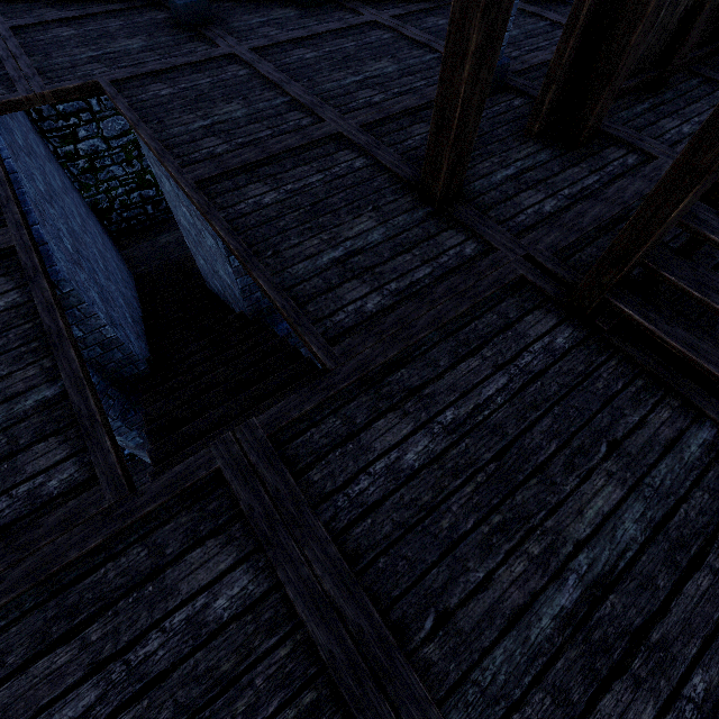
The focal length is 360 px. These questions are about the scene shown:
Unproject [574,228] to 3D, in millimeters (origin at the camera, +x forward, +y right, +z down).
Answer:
(3676, 2200, -1338)

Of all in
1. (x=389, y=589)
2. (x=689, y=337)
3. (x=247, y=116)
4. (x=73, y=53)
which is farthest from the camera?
(x=73, y=53)

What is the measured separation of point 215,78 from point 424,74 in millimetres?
3193

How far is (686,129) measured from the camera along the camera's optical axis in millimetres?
4898

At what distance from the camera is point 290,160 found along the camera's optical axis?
4.27 metres

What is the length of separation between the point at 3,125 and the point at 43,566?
6620 millimetres

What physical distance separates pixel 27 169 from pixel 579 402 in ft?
24.0

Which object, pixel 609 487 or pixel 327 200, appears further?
pixel 327 200

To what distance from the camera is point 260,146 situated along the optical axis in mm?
4352

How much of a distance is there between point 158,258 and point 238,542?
13712mm

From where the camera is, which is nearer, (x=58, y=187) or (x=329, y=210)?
(x=329, y=210)

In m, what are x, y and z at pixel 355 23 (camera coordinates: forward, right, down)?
(6.68, -0.07, -6.25)

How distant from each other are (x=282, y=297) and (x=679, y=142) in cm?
563

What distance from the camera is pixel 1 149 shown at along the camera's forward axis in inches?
175

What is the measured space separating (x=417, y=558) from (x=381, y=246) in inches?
105

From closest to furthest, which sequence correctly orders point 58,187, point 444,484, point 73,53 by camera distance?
point 444,484 → point 73,53 → point 58,187

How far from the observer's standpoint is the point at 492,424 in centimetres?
256

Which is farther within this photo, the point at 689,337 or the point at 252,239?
the point at 252,239

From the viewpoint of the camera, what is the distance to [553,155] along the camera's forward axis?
4469 mm

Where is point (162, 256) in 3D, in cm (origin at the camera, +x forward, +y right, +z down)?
(1321, -725, -378)

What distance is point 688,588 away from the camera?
6.74ft

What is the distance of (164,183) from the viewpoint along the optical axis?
5516 millimetres

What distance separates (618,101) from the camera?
530 centimetres
